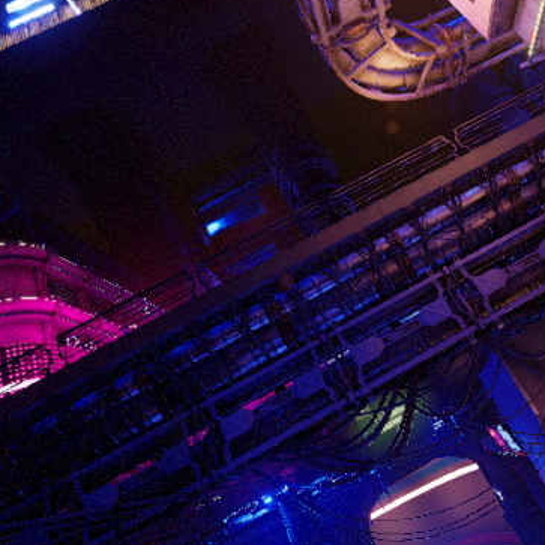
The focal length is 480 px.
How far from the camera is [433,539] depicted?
71519mm

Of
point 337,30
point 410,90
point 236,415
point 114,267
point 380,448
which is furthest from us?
point 410,90

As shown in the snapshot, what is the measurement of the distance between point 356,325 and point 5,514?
43.2ft

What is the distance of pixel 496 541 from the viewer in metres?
57.6

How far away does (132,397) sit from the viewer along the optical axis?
60.9 feet

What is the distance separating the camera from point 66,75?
64435 mm

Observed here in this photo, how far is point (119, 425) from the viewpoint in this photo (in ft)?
62.9

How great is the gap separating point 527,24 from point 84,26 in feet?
232

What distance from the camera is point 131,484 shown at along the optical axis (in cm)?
1821

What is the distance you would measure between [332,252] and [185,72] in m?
59.1

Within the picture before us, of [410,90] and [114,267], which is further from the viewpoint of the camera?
[410,90]

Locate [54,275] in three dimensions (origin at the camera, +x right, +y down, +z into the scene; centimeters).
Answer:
(-1694, -25, 4206)

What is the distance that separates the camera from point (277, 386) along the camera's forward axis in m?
18.2

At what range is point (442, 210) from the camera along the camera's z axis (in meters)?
16.8

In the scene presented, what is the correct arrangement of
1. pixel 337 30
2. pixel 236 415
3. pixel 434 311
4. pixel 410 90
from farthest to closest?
pixel 410 90, pixel 236 415, pixel 434 311, pixel 337 30

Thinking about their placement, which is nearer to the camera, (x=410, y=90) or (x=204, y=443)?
(x=204, y=443)

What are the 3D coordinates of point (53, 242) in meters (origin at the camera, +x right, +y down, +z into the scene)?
(-23.02, -3.84, 56.06)

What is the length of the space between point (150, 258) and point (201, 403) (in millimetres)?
55261

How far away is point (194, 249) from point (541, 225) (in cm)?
5014

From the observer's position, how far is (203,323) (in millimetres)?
18075

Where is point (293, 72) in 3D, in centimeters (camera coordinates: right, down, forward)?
(338, -3242, 7396)

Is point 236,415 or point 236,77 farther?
point 236,77

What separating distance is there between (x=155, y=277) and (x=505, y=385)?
5711 cm
